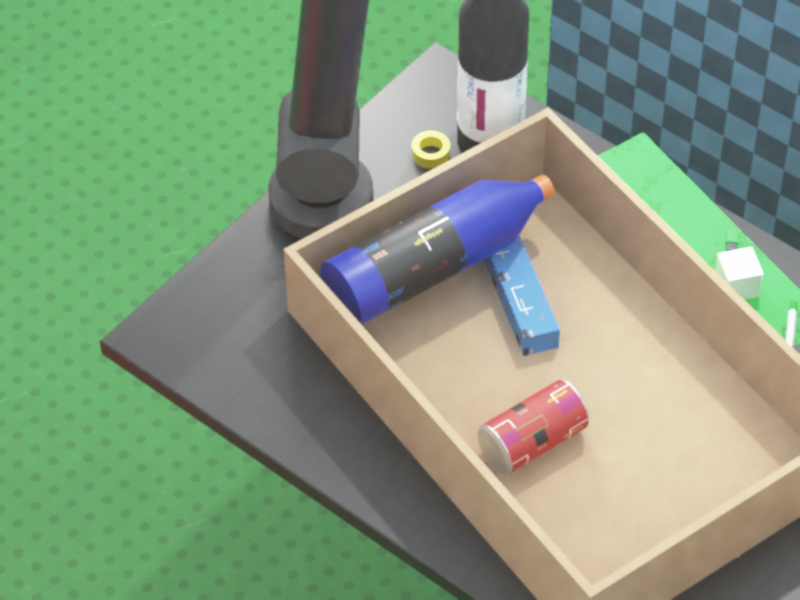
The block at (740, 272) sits 3.0 m from the camera.
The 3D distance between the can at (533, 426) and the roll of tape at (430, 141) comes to 0.5 m.
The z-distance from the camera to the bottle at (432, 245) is 2.9 m.
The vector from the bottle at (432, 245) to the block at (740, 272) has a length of 0.4 m.
